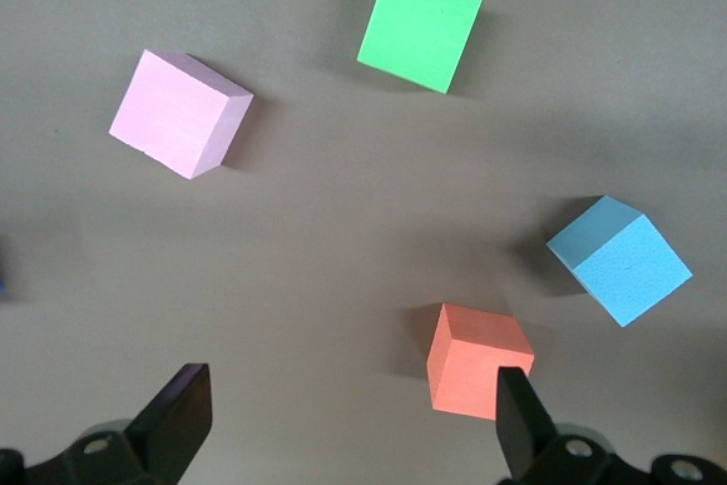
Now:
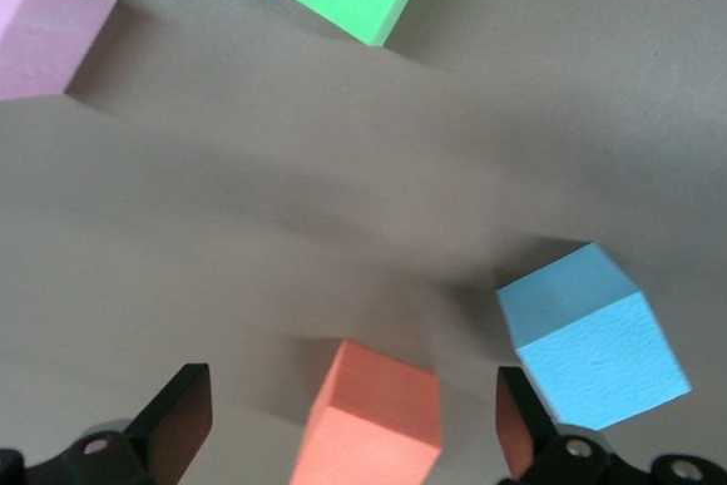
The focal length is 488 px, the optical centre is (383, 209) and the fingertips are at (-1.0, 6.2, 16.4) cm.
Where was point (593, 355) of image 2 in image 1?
[624, 263]
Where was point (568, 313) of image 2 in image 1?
[601, 240]
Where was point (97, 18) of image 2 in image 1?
[244, 109]
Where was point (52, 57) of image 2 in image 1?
[224, 140]
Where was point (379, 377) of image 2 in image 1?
[475, 320]
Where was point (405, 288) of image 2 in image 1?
[480, 255]
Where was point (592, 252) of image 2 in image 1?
[607, 201]
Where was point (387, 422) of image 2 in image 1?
[493, 344]
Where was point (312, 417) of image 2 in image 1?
[434, 360]
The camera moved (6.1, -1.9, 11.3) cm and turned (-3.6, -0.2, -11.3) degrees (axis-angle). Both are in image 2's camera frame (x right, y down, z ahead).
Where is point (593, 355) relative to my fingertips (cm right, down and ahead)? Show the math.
Same point in image 1: (624, 263)
Lens distortion: small
Corrected for the turn = (624, 263) rotated by (3.6, 0.2, 11.3) degrees = (612, 278)
Shift in y = 278 - 355 = -77 px
Pixels from centre = 278 - 209 = 69 px
Depth = (focal length * move down - pixels from centre * move ahead) / shift = (488 * (-1.9) - 69 * 11.3) / (-77) = (-927.2 - 779.7) / (-77) = -1706.9 / (-77) = 22.2 cm
Right of the camera ≈ 9.7 cm
Down from the camera ≈ 6.7 cm
From the fingertips = (right, down, depth) - fingertips = (9.7, 6.7, 22.2) - (-1.0, 6.2, 16.4) = (10.7, 0.5, 5.8) cm
Between the fingers? no
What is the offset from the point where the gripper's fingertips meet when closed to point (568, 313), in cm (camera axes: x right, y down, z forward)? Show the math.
Same point in image 1: (601, 240)
Lens distortion: small
Corrected for the turn = (601, 240) rotated by (3.6, 0.2, 11.3) degrees = (595, 252)
Shift in y = 252 - 313 = -61 px
Pixels from centre = 252 - 209 = 43 px
Depth = (focal length * move down - pixels from centre * move ahead) / shift = (488 * (-1.9) - 43 * 11.3) / (-61) = (-927.2 - 485.9) / (-61) = -1413.1 / (-61) = 23.2 cm
Right of the camera = (x - centre x) * depth / focal length = (568 - 383) * 23.2 / 488 = 8.8 cm
Down from the camera = (y - centre y) * depth / focal length = (313 - 209) * 23.2 / 488 = 4.9 cm
From the fingertips = (right, down, depth) - fingertips = (8.8, 4.9, 23.2) - (-1.0, 6.2, 16.4) = (9.8, -1.3, 6.8) cm
Between the fingers? no
